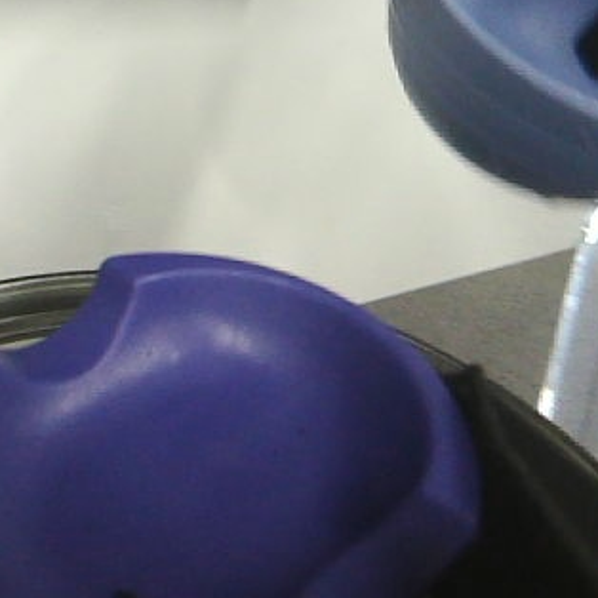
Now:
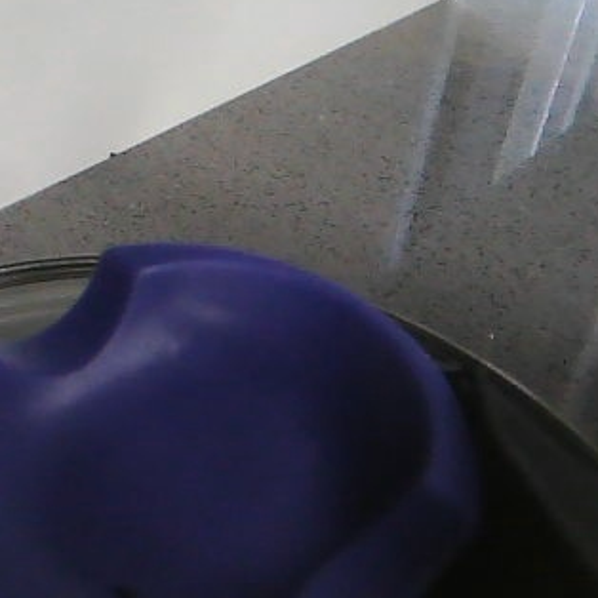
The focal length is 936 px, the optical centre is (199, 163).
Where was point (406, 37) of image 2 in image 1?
[533, 272]
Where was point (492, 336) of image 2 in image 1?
hidden
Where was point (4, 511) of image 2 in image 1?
on the gripper
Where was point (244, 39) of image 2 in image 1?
[384, 255]
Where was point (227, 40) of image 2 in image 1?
[370, 255]
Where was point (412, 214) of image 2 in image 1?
hidden
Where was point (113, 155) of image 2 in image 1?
hidden
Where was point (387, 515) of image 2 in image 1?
on the gripper
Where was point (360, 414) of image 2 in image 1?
moved
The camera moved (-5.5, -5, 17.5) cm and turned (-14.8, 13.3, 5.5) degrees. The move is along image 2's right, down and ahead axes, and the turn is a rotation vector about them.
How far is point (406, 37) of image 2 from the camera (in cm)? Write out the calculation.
Same point in image 1: (533, 272)
Lens distortion: small
Corrected for the turn = (533, 272) rotated by (14.8, -13.3, -5.5) degrees = (301, 8)
Disparity in x = 301 − 406 = -105 px
Pixels from centre = 301 − 199 = 102 px
Depth = (focal length × move right − pixels from centre × move ahead) ÷ disparity = (936 × (-5.5) − 102 × 17.5) ÷ (-105) = (-5148 − 1785) ÷ (-105) = -6933 ÷ (-105) = 66.0 cm
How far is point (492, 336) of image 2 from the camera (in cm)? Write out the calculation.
Same point in image 1: hidden, so can't triangulate
Depth ≈ 40.6 cm
